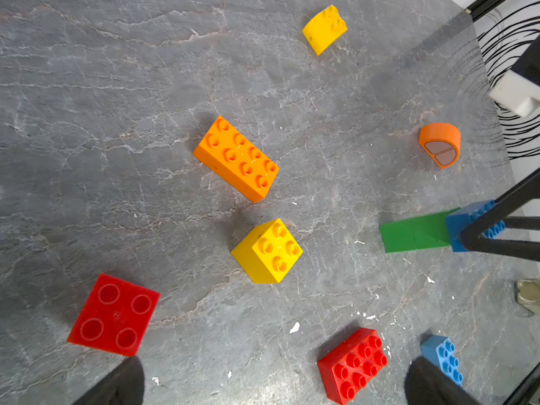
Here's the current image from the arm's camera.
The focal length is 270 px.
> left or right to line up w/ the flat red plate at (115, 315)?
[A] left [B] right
[A] left
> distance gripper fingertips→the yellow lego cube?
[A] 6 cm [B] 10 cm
[B] 10 cm
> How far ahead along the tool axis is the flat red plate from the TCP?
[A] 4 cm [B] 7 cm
[A] 4 cm
